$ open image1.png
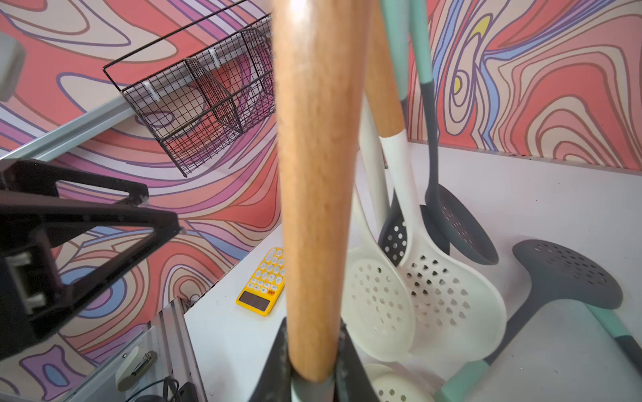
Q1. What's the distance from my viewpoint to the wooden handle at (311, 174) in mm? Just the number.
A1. 45

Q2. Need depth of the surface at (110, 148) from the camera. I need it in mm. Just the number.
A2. 397

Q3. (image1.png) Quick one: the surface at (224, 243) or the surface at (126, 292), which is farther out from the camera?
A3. surface at (224, 243)

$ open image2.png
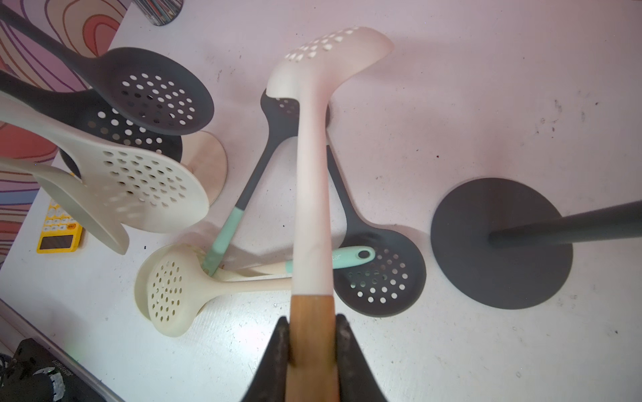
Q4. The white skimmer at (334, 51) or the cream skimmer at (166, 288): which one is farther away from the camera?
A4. cream skimmer

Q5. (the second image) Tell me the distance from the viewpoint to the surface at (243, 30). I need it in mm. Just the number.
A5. 423

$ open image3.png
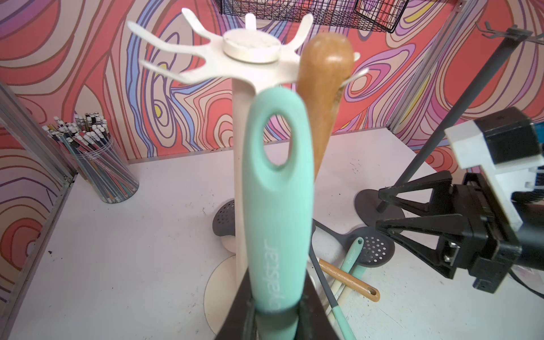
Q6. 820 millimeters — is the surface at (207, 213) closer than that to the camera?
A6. yes

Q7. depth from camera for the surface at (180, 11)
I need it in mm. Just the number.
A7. 416

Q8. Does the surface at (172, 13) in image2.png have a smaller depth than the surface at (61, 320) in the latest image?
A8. no

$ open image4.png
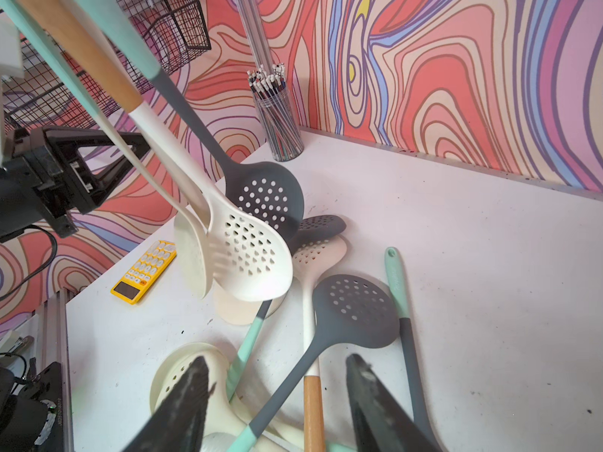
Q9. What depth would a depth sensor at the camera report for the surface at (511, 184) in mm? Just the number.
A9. 427

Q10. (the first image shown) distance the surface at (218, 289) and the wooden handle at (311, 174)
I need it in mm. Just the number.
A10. 556

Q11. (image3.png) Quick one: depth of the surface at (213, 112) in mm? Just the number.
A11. 586

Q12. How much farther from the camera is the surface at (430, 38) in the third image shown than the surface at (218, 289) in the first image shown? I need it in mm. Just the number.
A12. 143

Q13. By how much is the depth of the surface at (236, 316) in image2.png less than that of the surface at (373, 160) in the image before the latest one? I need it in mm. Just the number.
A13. 378

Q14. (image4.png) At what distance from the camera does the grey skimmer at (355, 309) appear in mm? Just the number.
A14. 302

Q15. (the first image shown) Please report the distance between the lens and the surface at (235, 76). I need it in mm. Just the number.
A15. 479

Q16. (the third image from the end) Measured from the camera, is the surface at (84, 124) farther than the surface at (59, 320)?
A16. no

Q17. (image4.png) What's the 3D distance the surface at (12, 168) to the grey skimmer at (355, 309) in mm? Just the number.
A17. 334

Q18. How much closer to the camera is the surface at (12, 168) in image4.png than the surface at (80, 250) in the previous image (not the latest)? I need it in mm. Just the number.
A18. 221

